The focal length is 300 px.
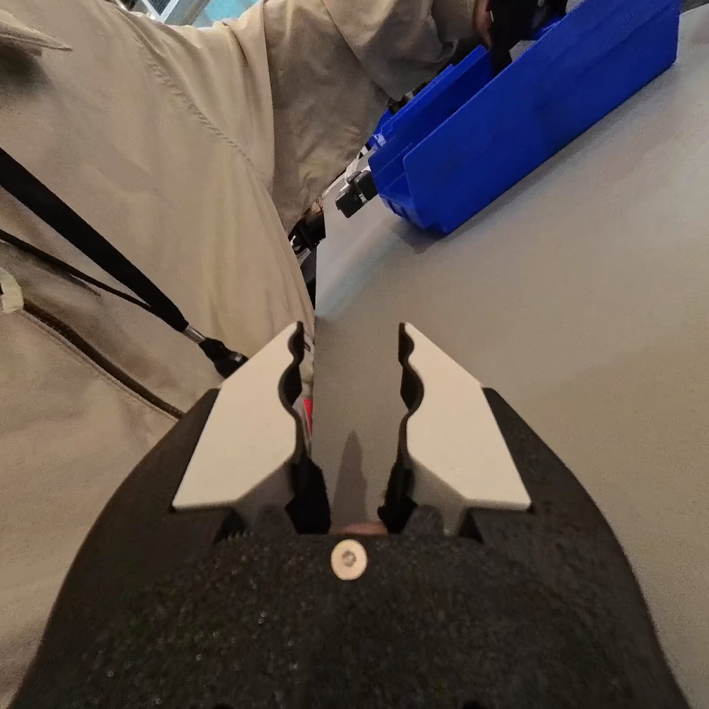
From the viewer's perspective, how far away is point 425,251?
14.59 inches

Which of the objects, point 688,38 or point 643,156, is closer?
point 643,156

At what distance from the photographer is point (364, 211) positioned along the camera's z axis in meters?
0.74

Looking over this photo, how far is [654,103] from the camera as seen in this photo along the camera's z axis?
27.5cm

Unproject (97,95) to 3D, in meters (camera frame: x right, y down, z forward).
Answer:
(-0.198, -0.200, 0.229)

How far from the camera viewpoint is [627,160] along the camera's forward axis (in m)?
0.25

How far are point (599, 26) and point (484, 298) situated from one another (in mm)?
278

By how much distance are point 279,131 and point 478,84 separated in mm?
305

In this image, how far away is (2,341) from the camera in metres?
0.15

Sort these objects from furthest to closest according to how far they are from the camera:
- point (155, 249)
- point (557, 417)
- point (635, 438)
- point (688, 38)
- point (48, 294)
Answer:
point (688, 38) > point (155, 249) > point (48, 294) > point (557, 417) > point (635, 438)

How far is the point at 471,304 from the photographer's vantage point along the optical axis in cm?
25.0

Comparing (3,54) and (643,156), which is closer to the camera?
(3,54)

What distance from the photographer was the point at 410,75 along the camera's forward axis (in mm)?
402

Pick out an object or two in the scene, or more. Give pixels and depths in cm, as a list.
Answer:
- grey tabletop (537, 345): 18.6 cm
- bin (537, 115): 30.0 cm

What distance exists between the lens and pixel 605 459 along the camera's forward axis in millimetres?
128

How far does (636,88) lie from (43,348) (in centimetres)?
55.2

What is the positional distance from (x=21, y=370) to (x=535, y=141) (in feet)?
1.51

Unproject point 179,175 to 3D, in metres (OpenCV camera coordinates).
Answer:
(-0.158, -0.162, 0.269)
